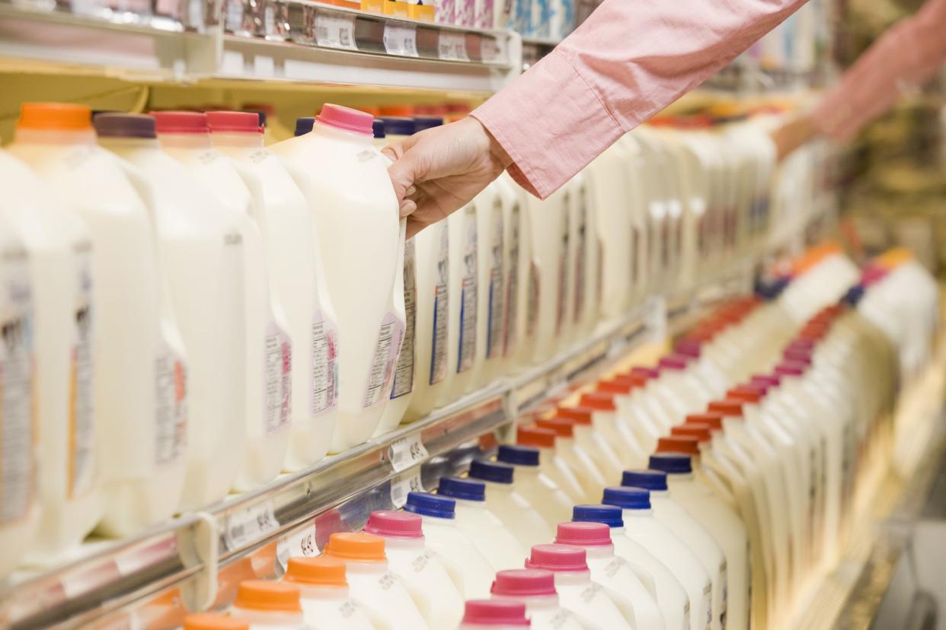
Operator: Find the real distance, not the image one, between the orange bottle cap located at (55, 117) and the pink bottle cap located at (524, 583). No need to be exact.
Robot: Best guess: 0.4m.
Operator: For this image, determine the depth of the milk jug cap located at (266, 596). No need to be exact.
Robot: Roughly 1.3m.
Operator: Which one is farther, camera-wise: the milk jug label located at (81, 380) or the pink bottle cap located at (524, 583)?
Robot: The pink bottle cap is the more distant one.
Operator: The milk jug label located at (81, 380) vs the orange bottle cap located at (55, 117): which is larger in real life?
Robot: It'd be the milk jug label.
